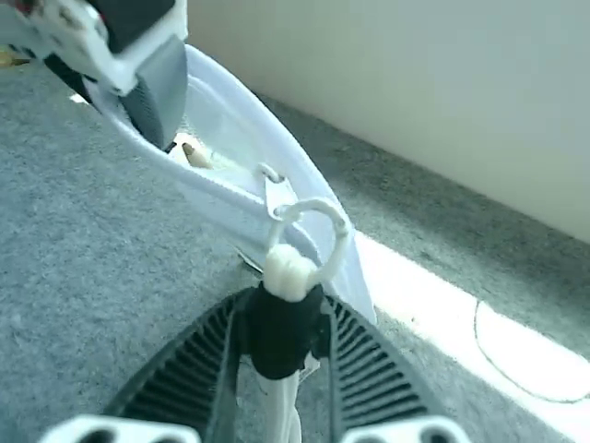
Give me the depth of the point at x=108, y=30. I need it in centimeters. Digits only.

12.7

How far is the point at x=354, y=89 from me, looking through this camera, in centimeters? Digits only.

49.9

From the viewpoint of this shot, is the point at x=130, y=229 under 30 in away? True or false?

True.

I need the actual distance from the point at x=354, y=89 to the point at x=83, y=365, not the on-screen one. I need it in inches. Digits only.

15.6

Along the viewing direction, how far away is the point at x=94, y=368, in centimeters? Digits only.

26.3

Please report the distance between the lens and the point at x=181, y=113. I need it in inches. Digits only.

6.7

